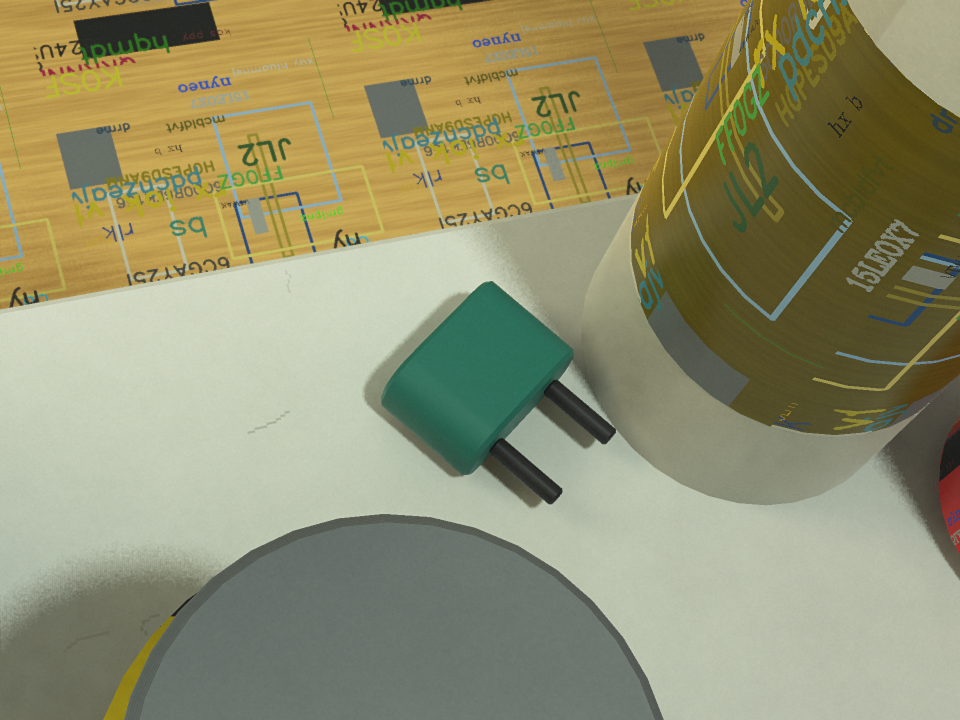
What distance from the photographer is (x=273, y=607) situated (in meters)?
0.262

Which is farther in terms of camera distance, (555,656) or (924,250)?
(924,250)

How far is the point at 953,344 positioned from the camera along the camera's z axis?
0.350 m

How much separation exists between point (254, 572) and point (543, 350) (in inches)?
5.98

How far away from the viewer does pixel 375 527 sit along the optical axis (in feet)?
0.886

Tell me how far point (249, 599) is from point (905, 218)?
0.126 m

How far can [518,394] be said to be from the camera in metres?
0.400

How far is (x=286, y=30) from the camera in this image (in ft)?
4.028

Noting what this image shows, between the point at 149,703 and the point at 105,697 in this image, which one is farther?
the point at 105,697

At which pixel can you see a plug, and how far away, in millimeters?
(487, 386), 399 millimeters

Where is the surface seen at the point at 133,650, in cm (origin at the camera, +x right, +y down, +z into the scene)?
(-6.9, 5.8, 38.0)

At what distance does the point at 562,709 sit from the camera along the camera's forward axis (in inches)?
10.41

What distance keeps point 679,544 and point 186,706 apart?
0.591 feet

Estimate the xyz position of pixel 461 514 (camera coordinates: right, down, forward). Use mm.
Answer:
(-4, 33, 407)

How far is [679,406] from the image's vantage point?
39.6 cm

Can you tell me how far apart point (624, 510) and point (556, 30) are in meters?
0.893

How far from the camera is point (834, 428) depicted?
1.256ft

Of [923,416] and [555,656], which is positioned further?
[923,416]
